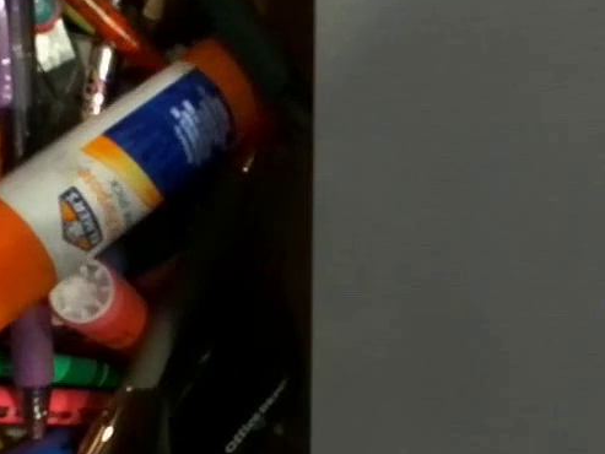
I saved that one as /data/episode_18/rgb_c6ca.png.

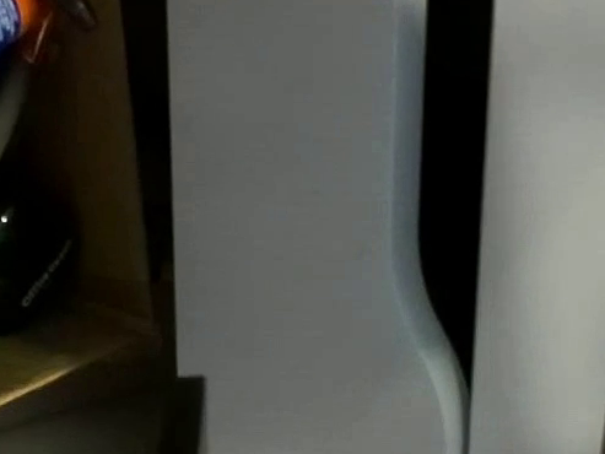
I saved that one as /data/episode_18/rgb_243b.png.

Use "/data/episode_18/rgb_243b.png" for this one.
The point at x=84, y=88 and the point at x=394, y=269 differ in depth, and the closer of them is the point at x=394, y=269.
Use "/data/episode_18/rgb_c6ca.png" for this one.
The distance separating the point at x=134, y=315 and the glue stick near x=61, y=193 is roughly 4.7 cm.
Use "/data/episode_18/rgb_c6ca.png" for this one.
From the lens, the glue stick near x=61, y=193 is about 19.9 cm away.
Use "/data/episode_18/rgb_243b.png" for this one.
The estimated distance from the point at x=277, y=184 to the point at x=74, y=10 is 9.9 cm.
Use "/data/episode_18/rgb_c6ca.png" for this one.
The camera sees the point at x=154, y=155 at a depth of 21.4 cm.
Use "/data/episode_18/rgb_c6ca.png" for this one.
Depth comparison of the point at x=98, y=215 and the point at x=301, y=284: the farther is the point at x=301, y=284.
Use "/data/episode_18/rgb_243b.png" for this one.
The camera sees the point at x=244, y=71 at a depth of 24.6 cm.
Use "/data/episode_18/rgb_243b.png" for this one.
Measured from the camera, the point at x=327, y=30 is 23.0 cm away.
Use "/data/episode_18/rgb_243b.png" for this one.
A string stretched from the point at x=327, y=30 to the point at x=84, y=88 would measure 11.5 cm.
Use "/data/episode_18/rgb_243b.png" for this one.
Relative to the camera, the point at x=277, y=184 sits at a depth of 24.5 cm.
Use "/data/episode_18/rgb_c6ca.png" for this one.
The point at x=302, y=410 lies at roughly 27.8 cm from the camera.
